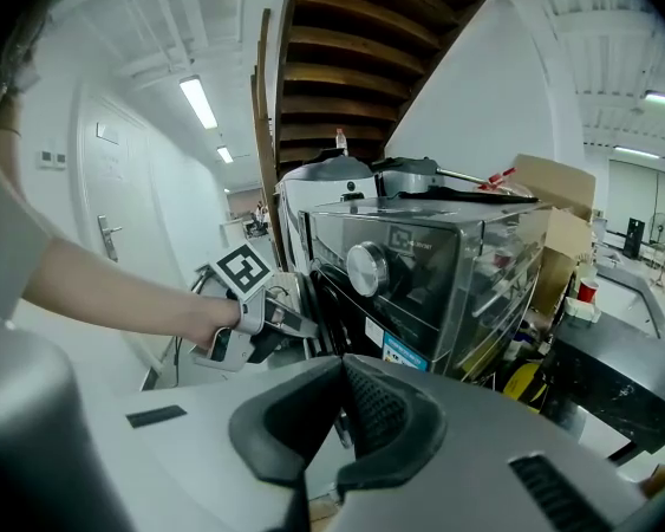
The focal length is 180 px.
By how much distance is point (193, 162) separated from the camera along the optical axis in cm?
263.4

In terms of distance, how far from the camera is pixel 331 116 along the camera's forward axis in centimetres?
132.1

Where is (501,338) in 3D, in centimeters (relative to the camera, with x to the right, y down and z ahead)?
(36.3, 15.9, 27.7)

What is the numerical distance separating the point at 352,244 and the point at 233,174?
530.7 cm

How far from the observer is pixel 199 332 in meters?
0.19

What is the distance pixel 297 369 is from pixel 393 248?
140mm

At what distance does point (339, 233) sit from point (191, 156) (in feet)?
13.18

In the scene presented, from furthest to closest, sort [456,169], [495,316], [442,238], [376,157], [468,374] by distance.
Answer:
1. [376,157]
2. [456,169]
3. [468,374]
4. [495,316]
5. [442,238]

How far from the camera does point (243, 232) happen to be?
4.04 metres

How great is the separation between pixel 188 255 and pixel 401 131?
9.622ft

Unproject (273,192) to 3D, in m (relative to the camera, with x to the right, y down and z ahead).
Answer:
(-0.609, -0.752, 1.721)

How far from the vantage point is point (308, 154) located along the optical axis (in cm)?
168.5

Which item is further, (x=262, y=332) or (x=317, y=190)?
(x=317, y=190)

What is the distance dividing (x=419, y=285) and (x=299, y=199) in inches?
34.82

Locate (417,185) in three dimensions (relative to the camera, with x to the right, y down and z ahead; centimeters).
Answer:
(60.3, -58.4, 113.4)

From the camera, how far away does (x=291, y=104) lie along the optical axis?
1.11m

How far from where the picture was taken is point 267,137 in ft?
5.01

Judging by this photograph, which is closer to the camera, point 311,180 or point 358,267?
point 358,267

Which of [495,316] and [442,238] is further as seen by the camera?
[495,316]

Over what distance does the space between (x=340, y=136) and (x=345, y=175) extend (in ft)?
1.18

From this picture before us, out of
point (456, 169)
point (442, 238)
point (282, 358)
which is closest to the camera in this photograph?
point (442, 238)

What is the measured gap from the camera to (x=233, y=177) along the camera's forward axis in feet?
13.74

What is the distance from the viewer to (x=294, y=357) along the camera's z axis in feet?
3.38
